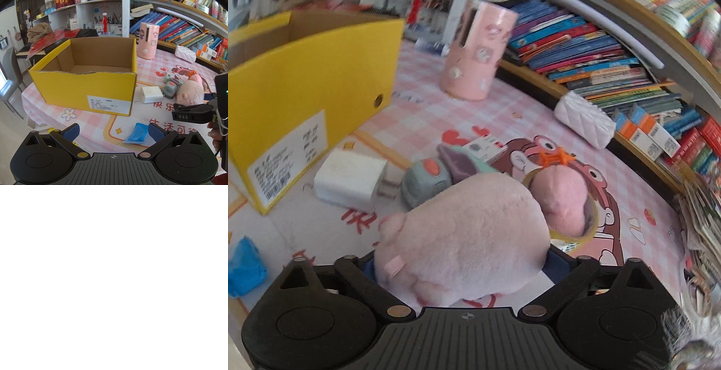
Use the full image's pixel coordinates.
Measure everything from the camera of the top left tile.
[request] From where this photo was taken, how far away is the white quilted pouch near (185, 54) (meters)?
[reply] About 0.429m.
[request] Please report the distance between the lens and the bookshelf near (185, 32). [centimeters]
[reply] About 45.5cm from the camera.
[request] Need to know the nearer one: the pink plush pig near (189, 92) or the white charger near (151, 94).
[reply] The pink plush pig is nearer.
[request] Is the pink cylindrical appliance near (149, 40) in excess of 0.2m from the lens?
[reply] Yes.
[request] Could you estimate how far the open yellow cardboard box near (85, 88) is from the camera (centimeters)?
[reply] 19.4cm or so.
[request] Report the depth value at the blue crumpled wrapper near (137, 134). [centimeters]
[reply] About 19.0cm from the camera.
